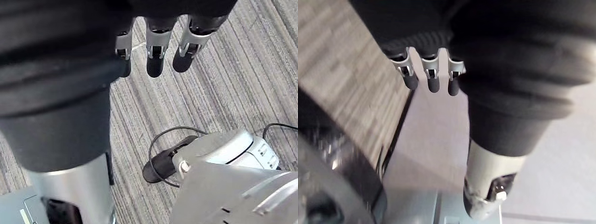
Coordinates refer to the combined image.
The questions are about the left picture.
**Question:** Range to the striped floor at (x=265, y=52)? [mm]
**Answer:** 580 millimeters.

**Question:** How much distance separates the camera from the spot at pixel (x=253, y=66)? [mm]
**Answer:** 581 millimeters.

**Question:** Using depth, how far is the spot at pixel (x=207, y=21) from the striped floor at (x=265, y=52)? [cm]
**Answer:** 55.5 centimeters.

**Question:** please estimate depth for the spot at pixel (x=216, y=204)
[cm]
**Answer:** 14.6 centimeters.

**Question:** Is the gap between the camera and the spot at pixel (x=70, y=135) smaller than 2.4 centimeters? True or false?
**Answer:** False.

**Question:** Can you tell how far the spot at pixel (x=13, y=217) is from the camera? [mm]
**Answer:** 420 millimeters.

